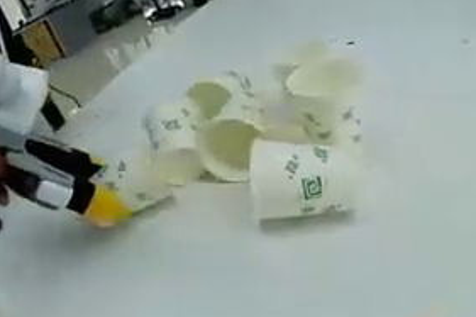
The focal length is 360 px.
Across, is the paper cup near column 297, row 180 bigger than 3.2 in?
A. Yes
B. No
B
